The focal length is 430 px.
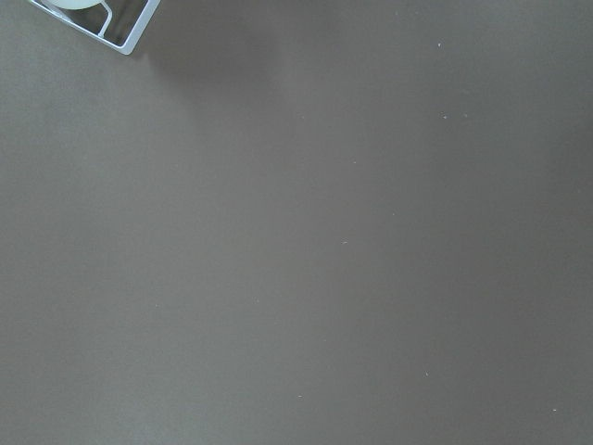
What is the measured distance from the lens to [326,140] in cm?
38.6

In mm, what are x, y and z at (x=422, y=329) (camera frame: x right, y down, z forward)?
(109, 91, 374)

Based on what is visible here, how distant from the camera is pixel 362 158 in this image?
15.09 inches

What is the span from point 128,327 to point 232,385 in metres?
0.106

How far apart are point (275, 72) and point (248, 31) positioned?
0.150 feet

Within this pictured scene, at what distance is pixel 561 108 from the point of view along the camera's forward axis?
14.80 inches

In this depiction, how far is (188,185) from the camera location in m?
0.390

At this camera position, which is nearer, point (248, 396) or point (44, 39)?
point (248, 396)

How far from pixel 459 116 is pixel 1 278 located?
44.0 centimetres

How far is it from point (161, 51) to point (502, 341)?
1.310 ft

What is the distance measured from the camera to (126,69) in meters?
0.398

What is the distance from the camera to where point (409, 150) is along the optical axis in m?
0.382

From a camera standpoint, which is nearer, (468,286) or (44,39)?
(468,286)

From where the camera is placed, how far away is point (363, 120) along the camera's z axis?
38.5 cm

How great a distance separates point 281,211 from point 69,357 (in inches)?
9.15

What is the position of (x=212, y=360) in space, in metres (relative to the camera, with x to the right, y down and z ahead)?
(-0.075, 0.120, 0.382)

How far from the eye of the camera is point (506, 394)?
0.368 meters

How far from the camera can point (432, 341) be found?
1.225 feet

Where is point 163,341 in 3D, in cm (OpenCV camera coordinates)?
(-11.9, 10.4, 38.5)

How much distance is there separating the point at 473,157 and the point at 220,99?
9.08 inches
